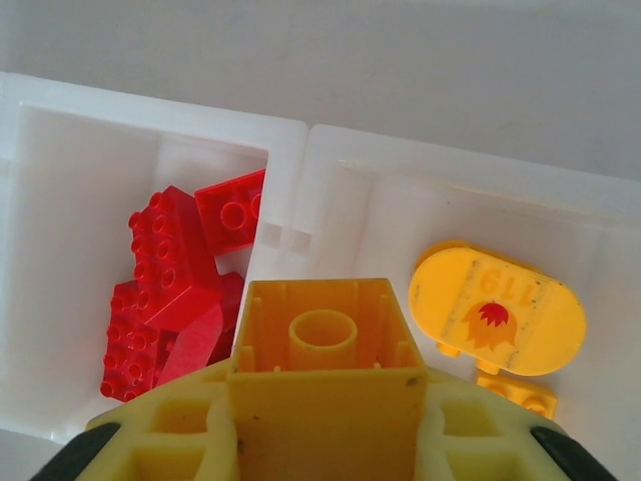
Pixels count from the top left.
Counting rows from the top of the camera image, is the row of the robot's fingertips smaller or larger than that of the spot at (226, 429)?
smaller
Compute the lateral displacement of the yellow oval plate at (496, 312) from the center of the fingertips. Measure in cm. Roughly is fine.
6cm right
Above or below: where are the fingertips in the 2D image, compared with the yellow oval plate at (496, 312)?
below
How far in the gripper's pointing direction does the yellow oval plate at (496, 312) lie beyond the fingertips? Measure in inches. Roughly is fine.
~2in
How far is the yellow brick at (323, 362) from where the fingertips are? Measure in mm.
~21mm
